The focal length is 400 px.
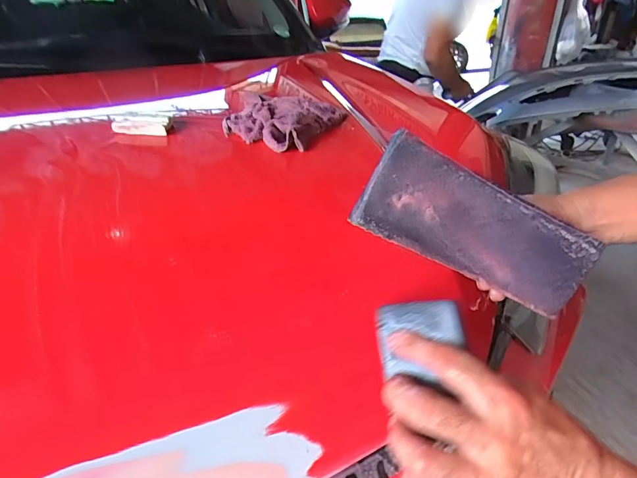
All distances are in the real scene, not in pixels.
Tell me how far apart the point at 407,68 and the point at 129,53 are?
113.4 centimetres

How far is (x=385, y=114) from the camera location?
1.152 m

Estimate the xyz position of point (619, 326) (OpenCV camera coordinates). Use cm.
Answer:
(110.9, 32.1, 146.0)

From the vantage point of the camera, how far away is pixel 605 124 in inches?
64.12

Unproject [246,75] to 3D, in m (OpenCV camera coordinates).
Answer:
(-0.214, -0.485, 1.176)

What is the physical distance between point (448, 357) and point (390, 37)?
1647mm

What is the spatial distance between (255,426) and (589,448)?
8.95 inches

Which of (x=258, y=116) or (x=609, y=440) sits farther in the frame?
(x=609, y=440)

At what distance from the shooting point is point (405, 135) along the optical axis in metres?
0.317

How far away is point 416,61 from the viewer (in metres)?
1.650

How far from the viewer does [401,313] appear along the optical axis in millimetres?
327

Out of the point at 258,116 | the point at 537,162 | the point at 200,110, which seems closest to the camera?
the point at 258,116

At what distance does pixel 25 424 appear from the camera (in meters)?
0.253

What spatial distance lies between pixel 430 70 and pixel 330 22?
479 mm

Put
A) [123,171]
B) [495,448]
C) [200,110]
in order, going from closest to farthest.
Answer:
[495,448] < [123,171] < [200,110]

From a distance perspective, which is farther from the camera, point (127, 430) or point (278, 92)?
point (278, 92)

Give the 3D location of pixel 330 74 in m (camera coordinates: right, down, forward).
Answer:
(0.035, -0.471, 1.133)

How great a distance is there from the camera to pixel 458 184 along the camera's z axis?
0.334m

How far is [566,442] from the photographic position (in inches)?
10.35

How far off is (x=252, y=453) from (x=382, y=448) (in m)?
0.105

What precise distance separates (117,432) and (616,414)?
56.20 inches

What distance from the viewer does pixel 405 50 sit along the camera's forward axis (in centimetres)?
164.3

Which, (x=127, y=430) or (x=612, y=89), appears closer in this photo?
(x=127, y=430)
